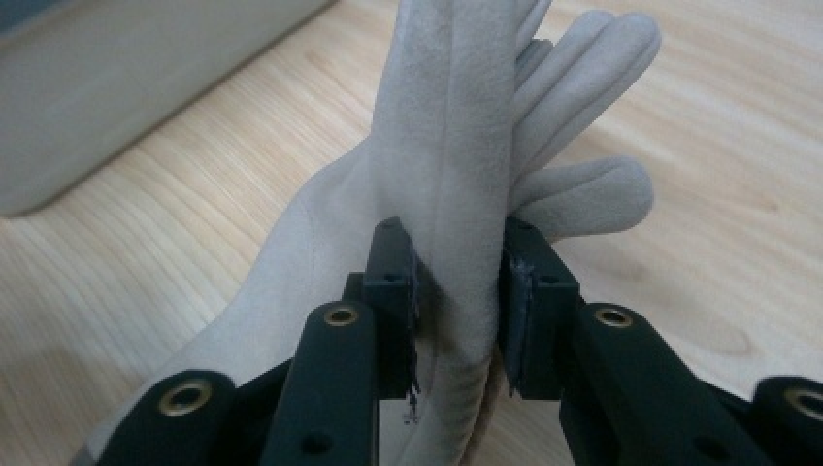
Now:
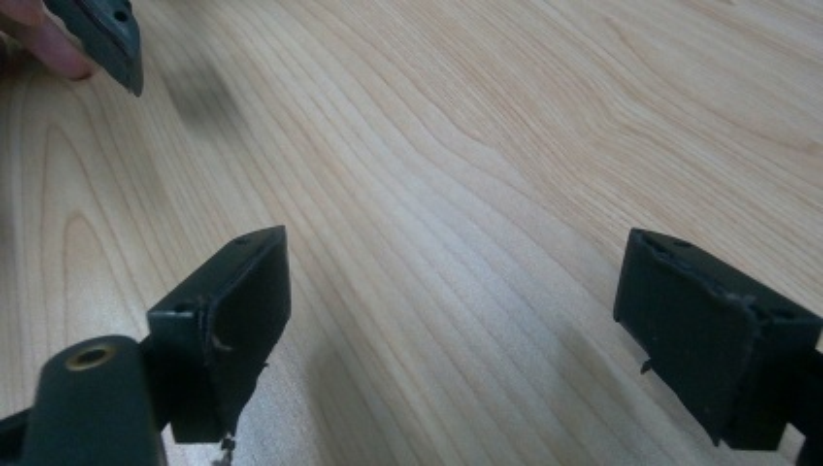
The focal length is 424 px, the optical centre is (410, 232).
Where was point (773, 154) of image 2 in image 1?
[609, 288]
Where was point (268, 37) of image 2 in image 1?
[149, 246]
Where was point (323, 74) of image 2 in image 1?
[207, 283]
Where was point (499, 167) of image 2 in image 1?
hidden
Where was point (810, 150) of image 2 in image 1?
[639, 276]
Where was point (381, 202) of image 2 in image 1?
hidden
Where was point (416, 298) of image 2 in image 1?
out of view
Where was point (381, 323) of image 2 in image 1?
out of view
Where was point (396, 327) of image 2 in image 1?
out of view
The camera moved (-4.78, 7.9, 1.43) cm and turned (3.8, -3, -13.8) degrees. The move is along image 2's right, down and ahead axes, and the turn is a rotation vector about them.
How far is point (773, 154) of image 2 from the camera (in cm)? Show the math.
Match in image 1: (609, 288)
Lens distortion: small
Without the rotation = (609, 288) rotated by (-3.8, 3, 13.8) degrees = (616, 369)
Parallax in y = 369 - 154 = 215 px
Pixels from centre = 369 - 232 = 137 px
Depth = (focal length * move down - pixels from centre * move ahead) / parallax = (424 * 7.9 - 137 * 1.43) / 215 = (3349.6 - 195.91) / 215 = 3153.69 / 215 = 14.7 cm
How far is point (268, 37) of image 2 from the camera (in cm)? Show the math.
Match in image 1: (149, 246)
Lens distortion: small
Without the rotation = (149, 246) rotated by (-3.8, 3, 13.8) degrees = (179, 215)
Parallax in y = 215 - 37 = 178 px
Pixels from centre = 215 - 232 = -17 px
Depth = (focal length * move down - pixels from centre * move ahead) / parallax = (424 * 7.9 - (-17) * 1.43) / 178 = (3349.6 - (-24.31)) / 178 = 3373.91 / 178 = 19.0 cm
